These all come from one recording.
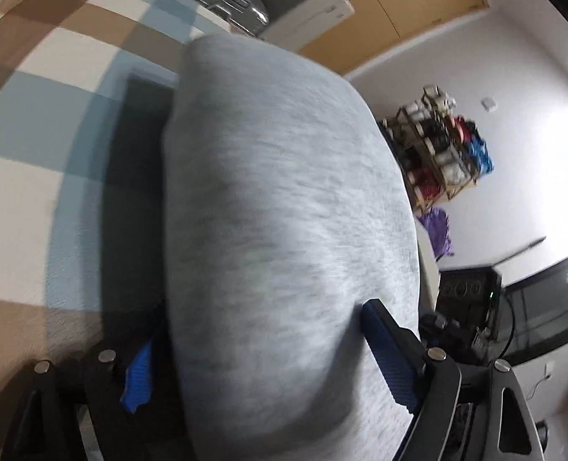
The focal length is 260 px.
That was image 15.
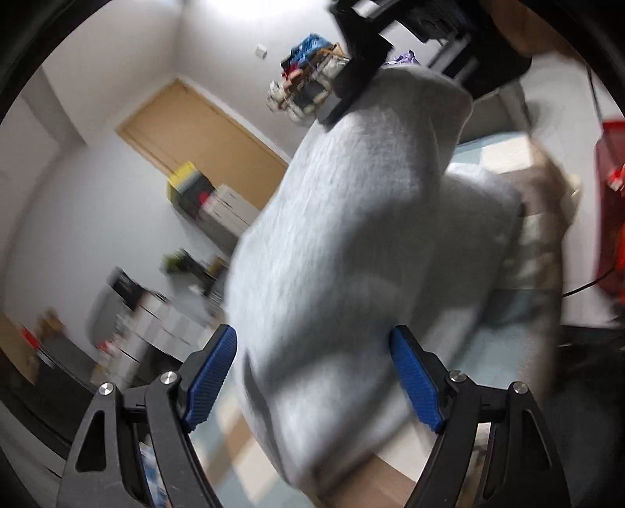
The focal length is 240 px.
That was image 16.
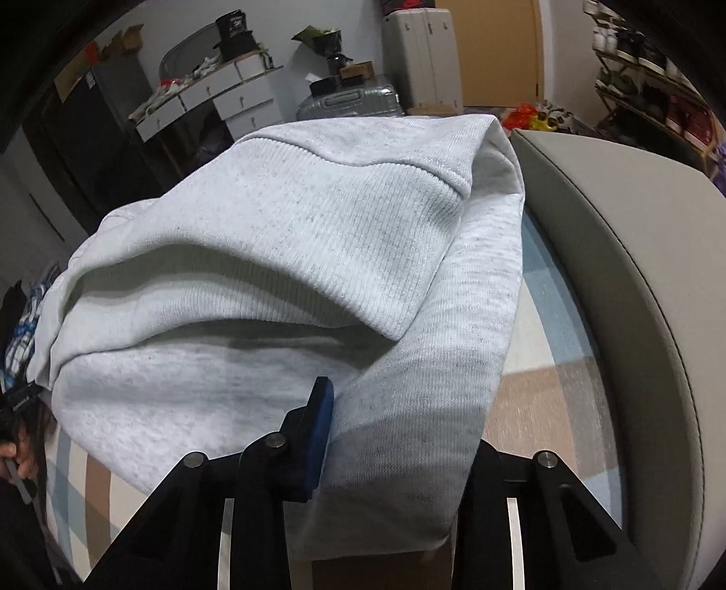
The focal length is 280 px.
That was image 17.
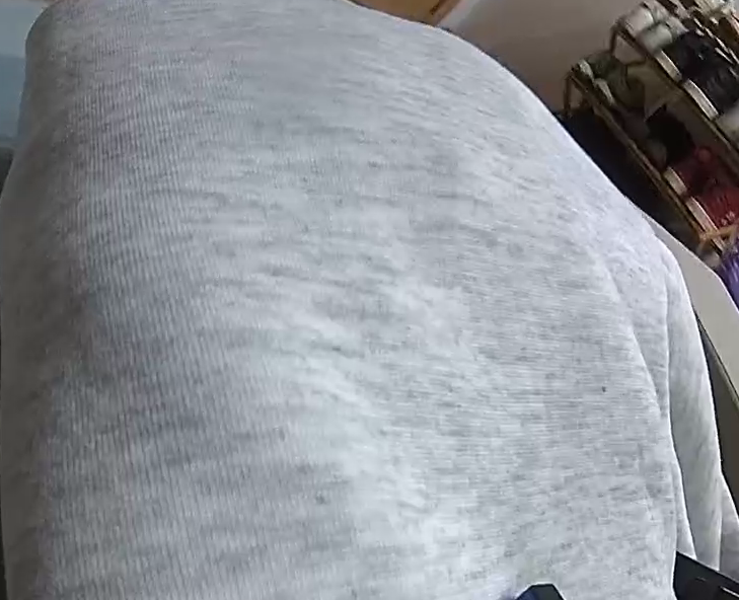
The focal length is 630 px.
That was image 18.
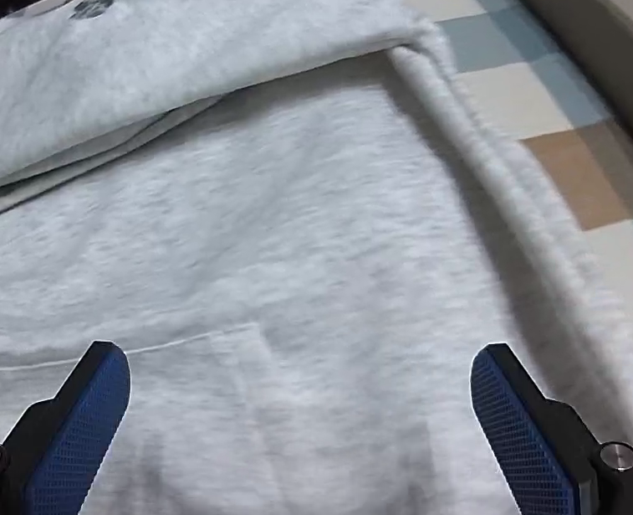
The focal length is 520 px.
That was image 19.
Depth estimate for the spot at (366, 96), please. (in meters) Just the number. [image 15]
1.98
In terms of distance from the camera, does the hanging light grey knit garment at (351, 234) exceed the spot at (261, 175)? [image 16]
no
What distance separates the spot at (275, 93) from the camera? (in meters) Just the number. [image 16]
1.36
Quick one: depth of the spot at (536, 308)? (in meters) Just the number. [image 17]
0.14
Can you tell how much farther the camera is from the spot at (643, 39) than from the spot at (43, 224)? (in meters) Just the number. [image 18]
1.38
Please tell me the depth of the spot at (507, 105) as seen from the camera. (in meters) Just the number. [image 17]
1.36
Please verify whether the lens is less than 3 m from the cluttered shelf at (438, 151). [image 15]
yes
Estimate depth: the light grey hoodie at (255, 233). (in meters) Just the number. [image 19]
0.23
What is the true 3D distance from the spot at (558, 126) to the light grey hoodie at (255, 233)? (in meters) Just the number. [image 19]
0.16
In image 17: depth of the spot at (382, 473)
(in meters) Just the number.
0.07
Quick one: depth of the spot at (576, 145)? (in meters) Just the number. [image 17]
0.15
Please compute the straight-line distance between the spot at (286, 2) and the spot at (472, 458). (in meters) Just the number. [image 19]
0.26
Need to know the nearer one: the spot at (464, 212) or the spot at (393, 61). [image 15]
spot at (464, 212)
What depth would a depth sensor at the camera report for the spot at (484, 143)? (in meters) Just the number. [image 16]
0.22
